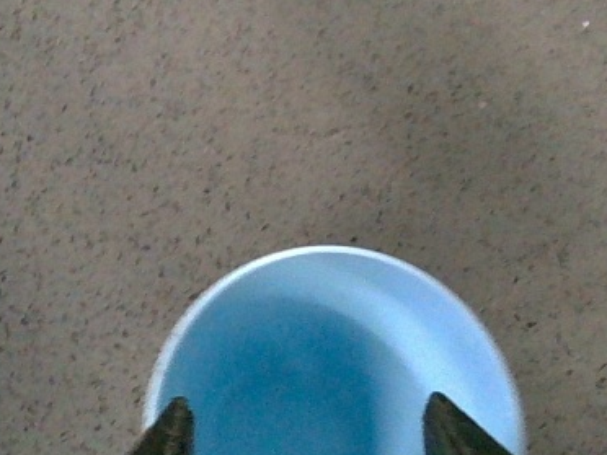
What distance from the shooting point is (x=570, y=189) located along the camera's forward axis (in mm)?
277

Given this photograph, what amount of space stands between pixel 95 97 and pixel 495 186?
16.2cm

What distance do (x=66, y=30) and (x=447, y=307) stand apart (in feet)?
0.61

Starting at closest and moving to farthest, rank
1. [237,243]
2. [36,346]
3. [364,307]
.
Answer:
[364,307]
[36,346]
[237,243]

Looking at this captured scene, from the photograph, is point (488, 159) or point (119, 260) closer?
point (119, 260)

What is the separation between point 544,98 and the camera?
0.29m

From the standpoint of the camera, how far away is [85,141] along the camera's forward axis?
239 millimetres

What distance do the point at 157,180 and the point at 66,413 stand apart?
0.292 ft

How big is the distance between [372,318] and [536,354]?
0.11 meters

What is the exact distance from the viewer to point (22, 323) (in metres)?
0.21

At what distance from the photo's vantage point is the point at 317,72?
0.884 feet

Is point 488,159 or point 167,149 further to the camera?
point 488,159

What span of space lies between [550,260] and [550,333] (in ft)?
0.10

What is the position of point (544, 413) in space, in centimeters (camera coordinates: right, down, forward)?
(8.9, 6.9, 24.3)

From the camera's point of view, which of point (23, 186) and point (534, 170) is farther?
point (534, 170)

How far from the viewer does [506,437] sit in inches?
5.58

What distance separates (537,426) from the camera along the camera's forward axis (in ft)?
0.79

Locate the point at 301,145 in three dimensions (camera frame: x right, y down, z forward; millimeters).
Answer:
(-1, -32, 257)

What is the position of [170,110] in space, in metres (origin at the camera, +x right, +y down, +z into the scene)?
(-0.051, -0.045, 0.250)

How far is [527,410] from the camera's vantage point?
24.2 centimetres

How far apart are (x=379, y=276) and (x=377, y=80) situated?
0.14 metres

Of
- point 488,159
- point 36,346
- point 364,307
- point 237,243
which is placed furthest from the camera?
point 488,159

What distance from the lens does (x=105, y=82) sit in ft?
0.81
